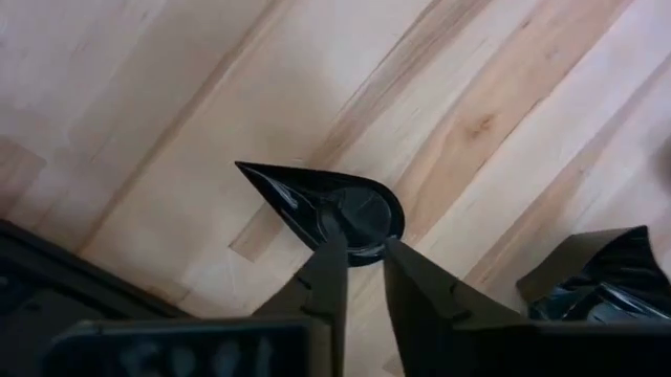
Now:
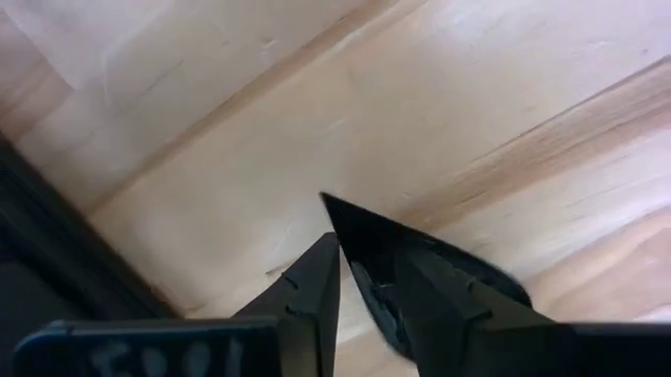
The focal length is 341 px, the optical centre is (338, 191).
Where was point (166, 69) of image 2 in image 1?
[111, 127]
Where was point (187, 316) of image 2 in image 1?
[180, 306]
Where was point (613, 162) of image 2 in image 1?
[407, 96]
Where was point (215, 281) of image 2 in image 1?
[193, 268]
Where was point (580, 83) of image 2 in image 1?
[367, 58]
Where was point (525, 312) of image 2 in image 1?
on the gripper
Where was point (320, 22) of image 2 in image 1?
[205, 68]
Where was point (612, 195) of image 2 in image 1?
[416, 115]
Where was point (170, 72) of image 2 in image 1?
[115, 128]
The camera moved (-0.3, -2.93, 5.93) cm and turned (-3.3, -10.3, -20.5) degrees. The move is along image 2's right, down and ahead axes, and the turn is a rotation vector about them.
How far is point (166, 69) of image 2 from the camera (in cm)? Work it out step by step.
Same point in image 1: (111, 127)
Lens distortion: small
Without the rotation = (111, 127) rotated by (3.3, 10.3, 20.5) degrees = (223, 53)
Shift in x = 223 - 166 = 57 px
Pixels from centre = 223 - 338 = -115 px
Depth = (focal length * move right - pixels from centre * move ahead) / shift = (341 * (-0.3) - (-115) * 5.93) / 57 = (-102.3 - (-681.95)) / 57 = 579.65 / 57 = 10.2 cm
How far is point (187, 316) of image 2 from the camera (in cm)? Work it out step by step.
Same point in image 1: (180, 306)
Lens distortion: small
Without the rotation = (180, 306) rotated by (3.3, 10.3, 20.5) degrees = (226, 231)
Shift in y = 231 - 316 = -85 px
Pixels from centre = 231 - 191 = 40 px
Depth = (focal length * move down - pixels from centre * move ahead) / shift = (341 * (-2.93) - 40 * 5.93) / (-85) = (-999.13 - 237.2) / (-85) = -1236.33 / (-85) = 14.5 cm
